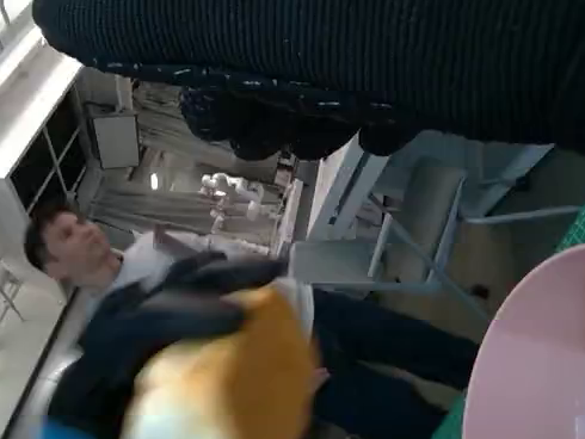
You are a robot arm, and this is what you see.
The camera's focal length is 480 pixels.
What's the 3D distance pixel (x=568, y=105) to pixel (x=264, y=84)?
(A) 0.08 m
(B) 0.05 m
B
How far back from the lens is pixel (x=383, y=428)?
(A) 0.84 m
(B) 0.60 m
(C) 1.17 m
C
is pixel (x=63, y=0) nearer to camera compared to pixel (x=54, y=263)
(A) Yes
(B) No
A
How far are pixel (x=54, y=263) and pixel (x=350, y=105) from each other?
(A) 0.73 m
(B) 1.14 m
B
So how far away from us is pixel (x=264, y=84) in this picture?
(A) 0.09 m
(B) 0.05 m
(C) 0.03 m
A
